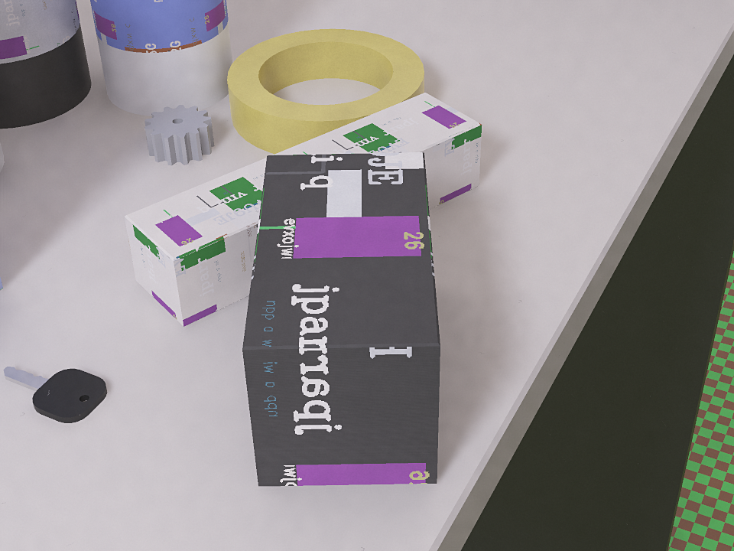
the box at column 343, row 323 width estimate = 66 mm
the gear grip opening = 36 mm
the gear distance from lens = 597 mm
